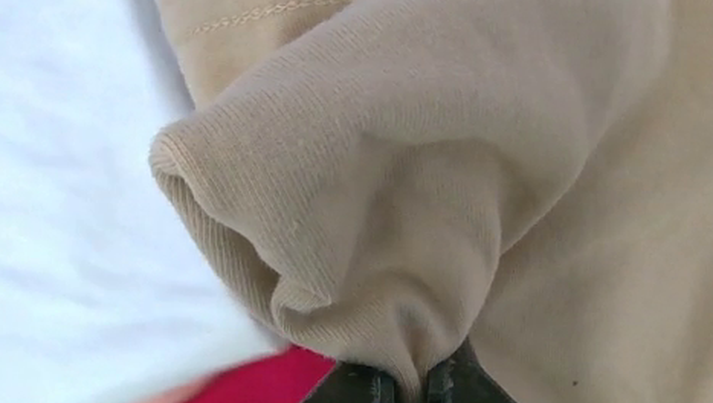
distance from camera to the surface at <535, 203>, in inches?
5.0 inches.

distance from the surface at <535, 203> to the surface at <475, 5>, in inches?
1.5 inches.

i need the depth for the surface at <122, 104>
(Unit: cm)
21.2 centimetres.

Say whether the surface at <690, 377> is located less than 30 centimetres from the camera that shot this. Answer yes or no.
Yes.

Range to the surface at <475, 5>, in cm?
11.5 centimetres.

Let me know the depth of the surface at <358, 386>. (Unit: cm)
9.5 centimetres.

